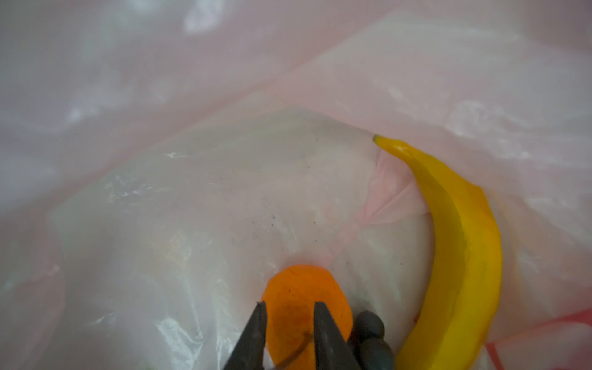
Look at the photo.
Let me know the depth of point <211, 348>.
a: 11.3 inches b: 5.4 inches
b
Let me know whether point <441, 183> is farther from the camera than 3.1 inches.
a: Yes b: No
a
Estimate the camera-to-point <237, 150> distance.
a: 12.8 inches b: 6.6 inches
b
